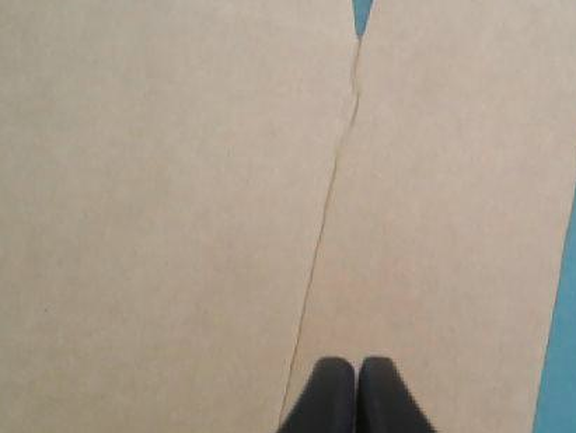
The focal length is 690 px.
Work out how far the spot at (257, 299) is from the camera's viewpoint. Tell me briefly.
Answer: Roughly 282 millimeters.
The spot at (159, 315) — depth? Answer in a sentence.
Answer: The camera is 283 millimeters from the spot at (159, 315).
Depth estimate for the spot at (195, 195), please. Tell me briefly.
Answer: Close to 288 millimeters.
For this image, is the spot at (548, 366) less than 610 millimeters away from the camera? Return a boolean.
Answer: true
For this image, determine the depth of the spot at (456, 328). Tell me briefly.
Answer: Approximately 276 millimeters.
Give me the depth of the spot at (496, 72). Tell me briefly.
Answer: About 288 millimeters.
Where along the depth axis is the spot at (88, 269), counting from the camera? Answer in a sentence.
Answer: I'd estimate 286 millimeters.
